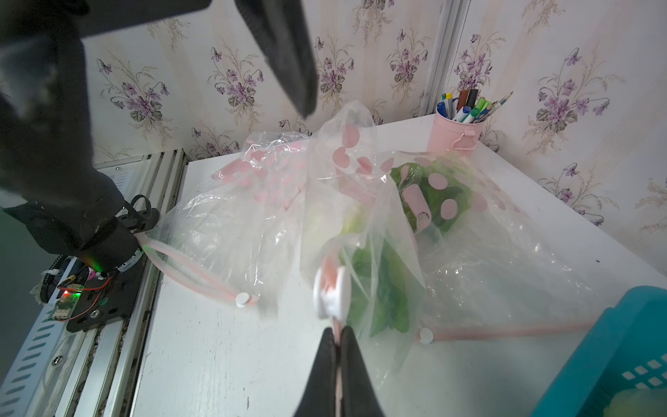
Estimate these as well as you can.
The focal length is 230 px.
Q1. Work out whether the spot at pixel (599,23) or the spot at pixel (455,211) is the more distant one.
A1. The spot at pixel (599,23).

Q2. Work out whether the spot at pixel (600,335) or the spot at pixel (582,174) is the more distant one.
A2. The spot at pixel (582,174).

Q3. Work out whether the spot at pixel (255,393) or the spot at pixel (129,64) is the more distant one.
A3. The spot at pixel (129,64).

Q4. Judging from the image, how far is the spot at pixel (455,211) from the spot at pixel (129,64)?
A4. 0.660m.

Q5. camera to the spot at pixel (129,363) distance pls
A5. 0.281m.

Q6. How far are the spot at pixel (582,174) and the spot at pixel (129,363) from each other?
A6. 0.764m.

